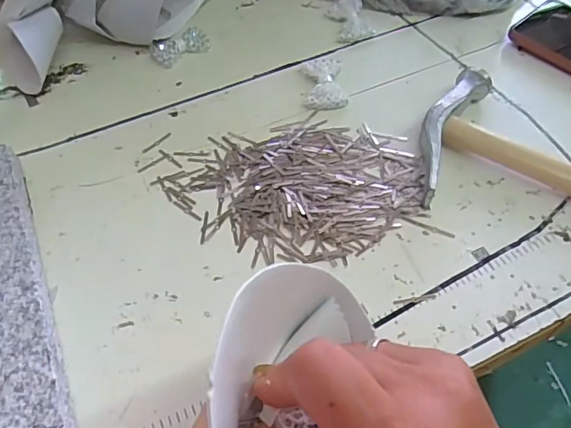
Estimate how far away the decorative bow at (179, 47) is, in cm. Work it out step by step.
Opposite edges: (152, 59), (207, 36)
Physical span ≈ 5.9 cm
Apparent span = √((207 - 152)² + (59 - 36)²) = 60 px
Focal length ≈ 500 px
Distance from the camera = focal length × physical span / apparent span = 500 × 5.9 / 60 = 49.2 cm
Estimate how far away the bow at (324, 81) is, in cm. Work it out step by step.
Opposite edges: (324, 58), (324, 110)
Physical span ≈ 4.7 cm
Apparent span = 110 - 58 = 52 px
Distance from the camera = focal length × physical span / apparent span = 500 × 4.7 / 52 = 45.2 cm
